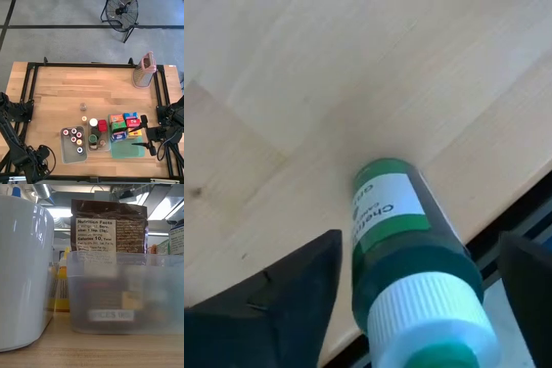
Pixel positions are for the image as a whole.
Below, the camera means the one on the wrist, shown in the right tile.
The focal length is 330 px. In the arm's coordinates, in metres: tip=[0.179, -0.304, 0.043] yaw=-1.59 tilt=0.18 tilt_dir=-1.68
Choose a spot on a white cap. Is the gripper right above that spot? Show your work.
White cap: pixel (426, 312)
Where the gripper would land: (418, 245)
Offset right in the image ≈ -0.010 m, after correcting for the viewing angle (in raw pixels, the point is right of the landing spot)
Offset up in the image ≈ 0.012 m, after correcting for the viewing angle (in raw pixels, the point is below the landing spot)
Image right, in the arm's axes = (cos(yaw), sin(yaw)) = (cos(-1.59), sin(-1.59)) = (-0.019, -1.000)
Image up, in the arm's axes = (-sin(yaw), cos(yaw)) = (1.000, -0.019)
Move = offset right * image right + offset up * image up = -0.010 * (-0.019, -1.000) + 0.012 * (1.000, -0.019) = (0.012, 0.010) m
New position = tip + move = (0.179, -0.304) + (0.012, 0.010) = (0.191, -0.294) m
Length of the move = sqrt(0.012^2 + 0.010^2) = 0.016 m
Lined up (within 0.02 m)? 0.016 < 0.02, so yes
